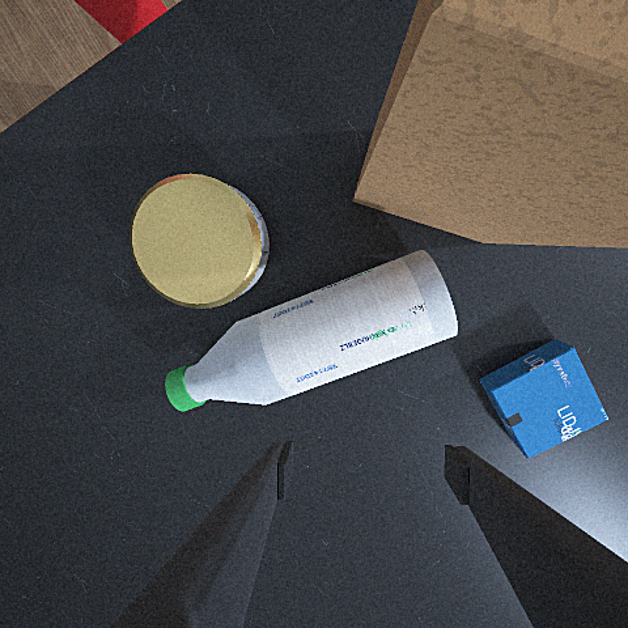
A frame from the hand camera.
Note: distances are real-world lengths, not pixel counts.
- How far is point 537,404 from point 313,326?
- 17.7 centimetres
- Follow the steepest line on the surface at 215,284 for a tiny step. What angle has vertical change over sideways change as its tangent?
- 0 degrees
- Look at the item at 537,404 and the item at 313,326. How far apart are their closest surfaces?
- 5.7 centimetres
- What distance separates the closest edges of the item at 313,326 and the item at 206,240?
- 1.4 centimetres
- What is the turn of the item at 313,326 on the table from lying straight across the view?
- 22 degrees
